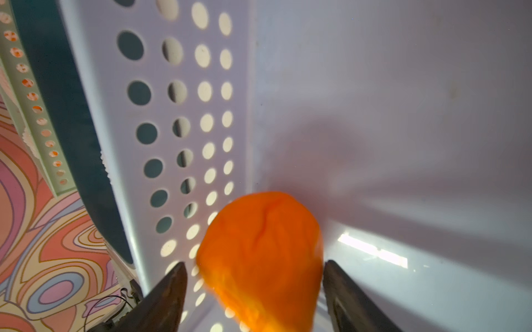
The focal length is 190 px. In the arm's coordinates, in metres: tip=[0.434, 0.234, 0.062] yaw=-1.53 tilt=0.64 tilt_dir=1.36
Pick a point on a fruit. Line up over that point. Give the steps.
Fruit: at (259, 259)
Where the gripper would land: (258, 271)
Offset right in the image: about 0.008 m
Offset up in the image: about 0.020 m
Image right, in the arm's axes = (cos(yaw), sin(yaw)) = (cos(-1.53), sin(-1.53)) = (0.041, -0.999)
Image up, in the arm's axes = (-sin(yaw), cos(yaw)) = (0.999, 0.041)
Move = offset right * image right + offset up * image up = 0.008 * (0.041, -0.999) + 0.020 * (0.999, 0.041) = (0.020, -0.007) m
Goal = tip + move = (0.434, 0.234) + (0.020, -0.007) = (0.454, 0.227) m
Distance to move = sqrt(0.020^2 + (-0.007)^2) = 0.021 m
Already lined up (within 0.02 m)? 0.021 >= 0.02, so no
